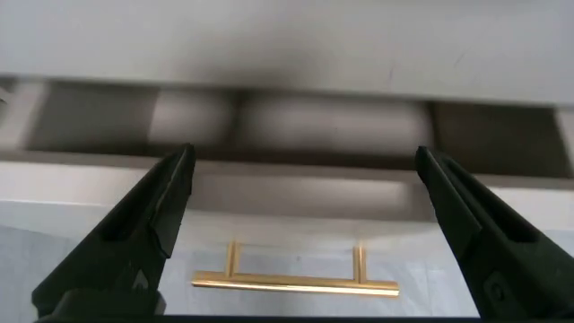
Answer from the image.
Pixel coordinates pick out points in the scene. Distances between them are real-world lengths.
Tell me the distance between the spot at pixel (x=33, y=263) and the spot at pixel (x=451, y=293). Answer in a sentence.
Going straight from the spot at pixel (x=33, y=263) to the spot at pixel (x=451, y=293) covers 87 centimeters.
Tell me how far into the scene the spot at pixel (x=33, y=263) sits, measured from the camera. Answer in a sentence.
The distance between the lens and the spot at pixel (x=33, y=263) is 62 centimeters.
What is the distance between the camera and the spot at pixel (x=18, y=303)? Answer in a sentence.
Seen from the camera, the spot at pixel (x=18, y=303) lies at a depth of 60 centimeters.
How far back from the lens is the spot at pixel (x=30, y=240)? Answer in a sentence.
Seen from the camera, the spot at pixel (x=30, y=240) lies at a depth of 64 centimeters.
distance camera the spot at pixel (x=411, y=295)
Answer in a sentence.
The spot at pixel (x=411, y=295) lies at roughly 58 centimeters from the camera.
